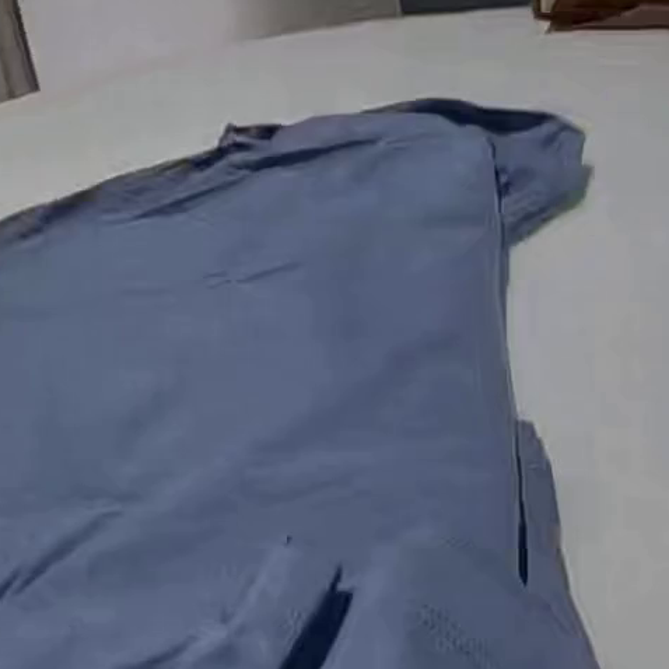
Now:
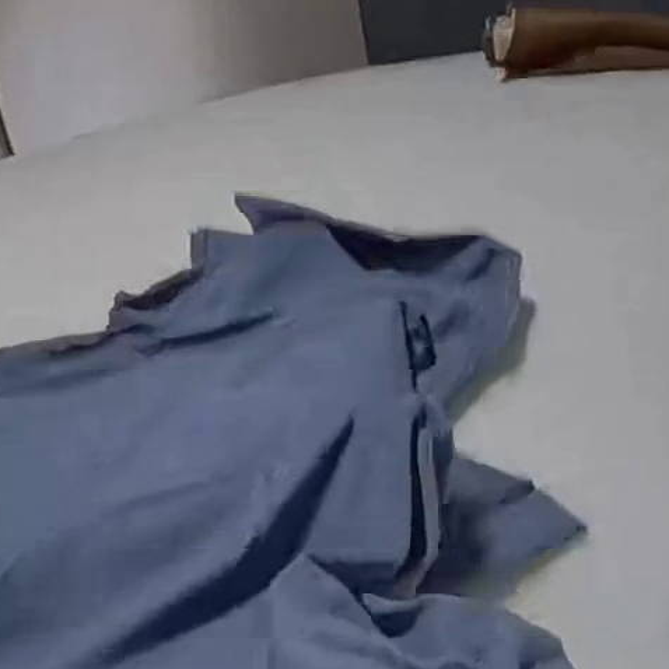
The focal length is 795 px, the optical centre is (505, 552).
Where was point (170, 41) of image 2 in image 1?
out of view
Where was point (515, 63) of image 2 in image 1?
[561, 16]
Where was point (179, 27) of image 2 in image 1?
out of view
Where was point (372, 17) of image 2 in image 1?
out of view
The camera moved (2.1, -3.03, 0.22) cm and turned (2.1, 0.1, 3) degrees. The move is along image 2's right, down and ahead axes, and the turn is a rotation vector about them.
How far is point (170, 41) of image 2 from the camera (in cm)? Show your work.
Same point in image 1: out of view, so can't triangulate
Estimated depth ≈ 220.4 cm
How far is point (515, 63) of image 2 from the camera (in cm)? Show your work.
Same point in image 1: (561, 16)
Lens distortion: too large to triangulate
Estimated depth ≈ 84.3 cm
